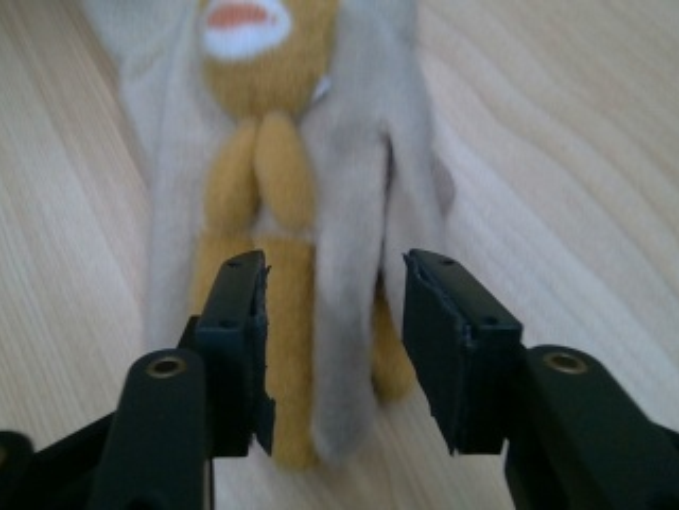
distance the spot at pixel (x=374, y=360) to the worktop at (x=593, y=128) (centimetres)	12
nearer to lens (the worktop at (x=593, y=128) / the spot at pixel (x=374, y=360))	spot at pixel (x=374, y=360)
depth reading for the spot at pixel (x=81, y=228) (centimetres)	16
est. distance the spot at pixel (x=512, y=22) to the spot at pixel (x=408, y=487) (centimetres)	17
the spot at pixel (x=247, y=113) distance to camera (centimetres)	14
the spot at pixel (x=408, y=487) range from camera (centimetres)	14
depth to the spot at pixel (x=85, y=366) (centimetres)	15
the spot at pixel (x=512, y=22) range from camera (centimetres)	19
